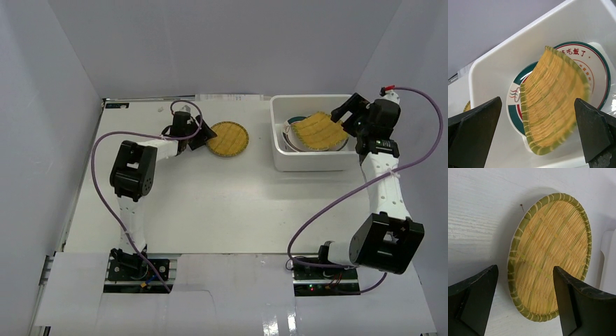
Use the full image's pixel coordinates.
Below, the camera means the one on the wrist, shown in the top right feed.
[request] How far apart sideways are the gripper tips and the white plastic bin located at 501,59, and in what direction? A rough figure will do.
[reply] 10 centimetres to the left.
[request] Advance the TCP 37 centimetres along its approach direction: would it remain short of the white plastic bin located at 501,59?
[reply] No.
